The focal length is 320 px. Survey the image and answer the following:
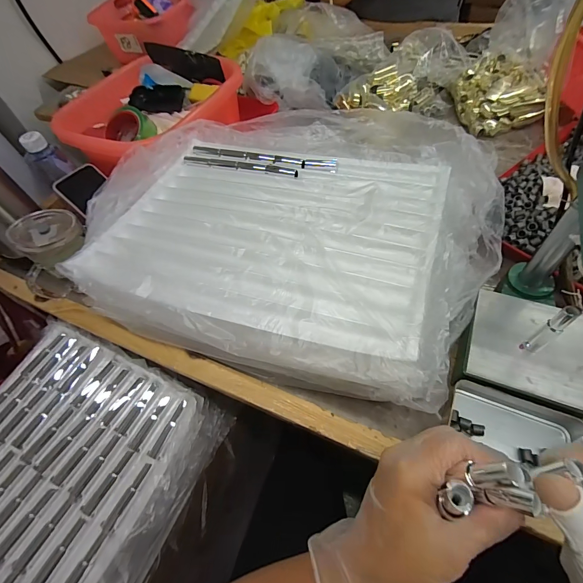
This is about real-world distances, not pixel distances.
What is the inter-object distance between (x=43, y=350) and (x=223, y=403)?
1.009ft

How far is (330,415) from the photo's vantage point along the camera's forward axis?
369 mm

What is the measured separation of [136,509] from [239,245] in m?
0.35

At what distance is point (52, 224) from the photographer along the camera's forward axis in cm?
48.8

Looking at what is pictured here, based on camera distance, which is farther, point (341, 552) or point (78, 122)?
point (78, 122)

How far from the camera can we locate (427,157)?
1.488ft

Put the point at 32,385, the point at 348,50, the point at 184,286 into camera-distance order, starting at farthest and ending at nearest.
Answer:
the point at 348,50, the point at 32,385, the point at 184,286

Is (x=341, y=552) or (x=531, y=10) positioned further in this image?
(x=531, y=10)

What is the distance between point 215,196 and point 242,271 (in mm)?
167

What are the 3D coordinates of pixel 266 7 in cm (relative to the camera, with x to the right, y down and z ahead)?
(-7.4, -84.9, 97.4)

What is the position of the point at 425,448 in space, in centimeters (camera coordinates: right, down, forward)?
(9.0, 10.6, 21.4)

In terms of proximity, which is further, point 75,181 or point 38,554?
point 75,181

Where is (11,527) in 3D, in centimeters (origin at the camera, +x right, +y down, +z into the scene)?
(-33.8, 28.6, 40.0)

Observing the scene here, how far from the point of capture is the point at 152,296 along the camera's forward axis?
364 mm

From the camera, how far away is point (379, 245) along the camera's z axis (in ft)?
1.27

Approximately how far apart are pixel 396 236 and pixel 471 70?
0.56 m

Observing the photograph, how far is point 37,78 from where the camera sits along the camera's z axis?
1113 millimetres

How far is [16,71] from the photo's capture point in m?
1.06

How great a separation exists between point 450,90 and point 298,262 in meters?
0.67

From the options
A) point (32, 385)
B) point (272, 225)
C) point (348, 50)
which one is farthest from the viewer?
point (348, 50)

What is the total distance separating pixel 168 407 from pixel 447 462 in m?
0.39

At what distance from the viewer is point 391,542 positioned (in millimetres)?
202

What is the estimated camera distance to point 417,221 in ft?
1.30
